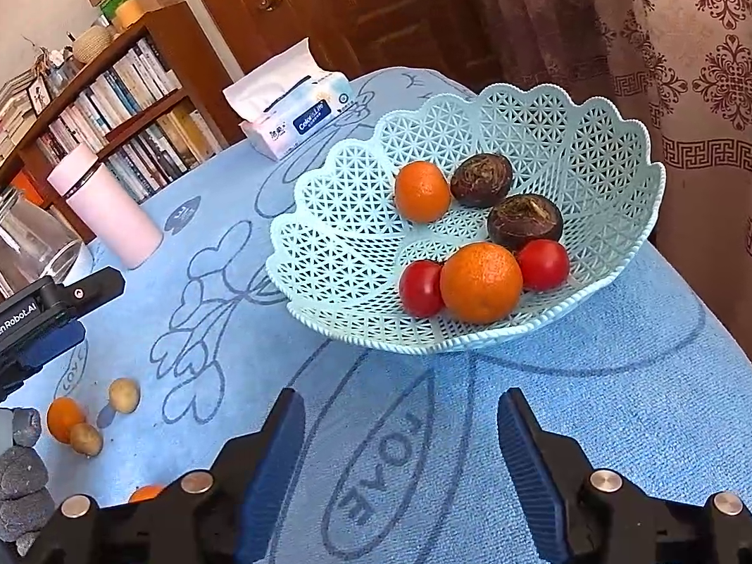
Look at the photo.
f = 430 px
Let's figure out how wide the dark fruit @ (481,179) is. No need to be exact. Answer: 40 millimetres
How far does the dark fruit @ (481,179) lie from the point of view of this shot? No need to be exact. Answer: 257 millimetres
